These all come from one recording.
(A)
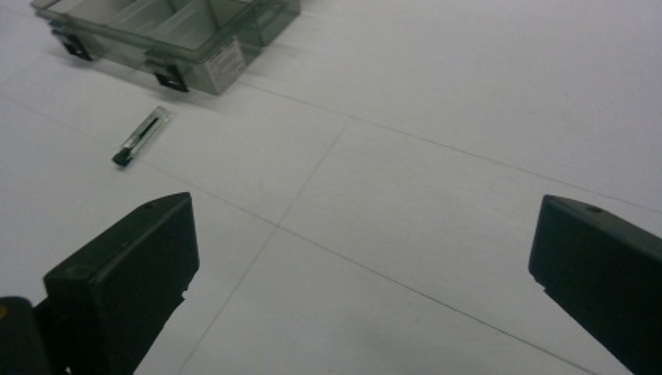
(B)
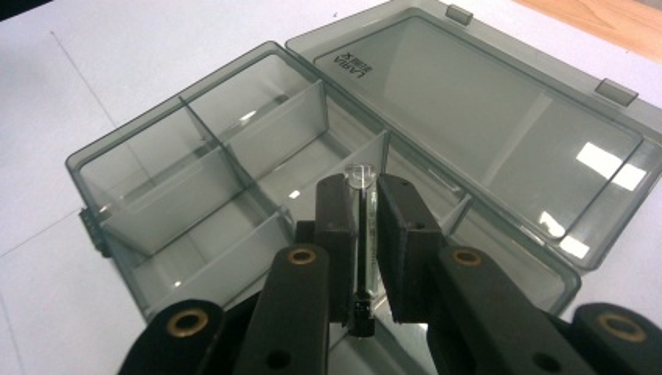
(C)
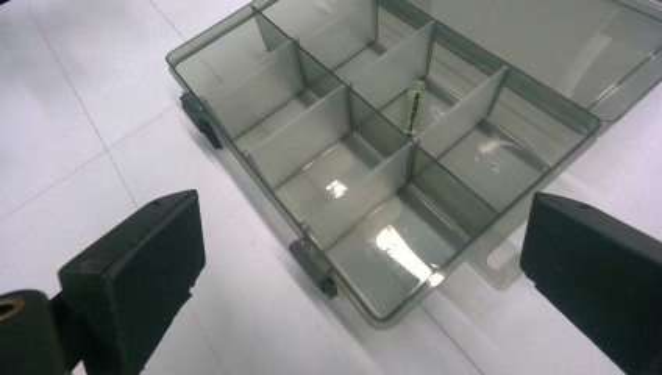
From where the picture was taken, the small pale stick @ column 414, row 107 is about 202 millimeters away.
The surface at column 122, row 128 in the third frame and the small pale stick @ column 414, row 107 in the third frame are 202 millimeters apart.
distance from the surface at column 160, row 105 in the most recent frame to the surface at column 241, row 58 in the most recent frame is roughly 69 millimeters
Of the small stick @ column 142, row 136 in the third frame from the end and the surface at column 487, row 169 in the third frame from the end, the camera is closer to the surface at column 487, row 169 in the third frame from the end.
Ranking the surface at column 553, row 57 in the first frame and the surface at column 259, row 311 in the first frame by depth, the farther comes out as the surface at column 553, row 57 in the first frame.
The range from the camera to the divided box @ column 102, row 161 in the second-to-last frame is 175 millimeters.
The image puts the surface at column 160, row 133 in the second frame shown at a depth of 193 millimeters.
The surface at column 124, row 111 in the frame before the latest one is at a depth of 239 millimeters.
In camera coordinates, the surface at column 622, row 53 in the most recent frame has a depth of 206 millimeters.
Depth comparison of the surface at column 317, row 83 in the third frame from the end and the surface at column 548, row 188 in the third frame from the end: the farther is the surface at column 317, row 83 in the third frame from the end.
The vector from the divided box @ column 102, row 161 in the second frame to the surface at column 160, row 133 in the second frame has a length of 33 millimeters.
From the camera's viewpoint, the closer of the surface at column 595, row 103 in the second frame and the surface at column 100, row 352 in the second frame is the surface at column 100, row 352 in the second frame.
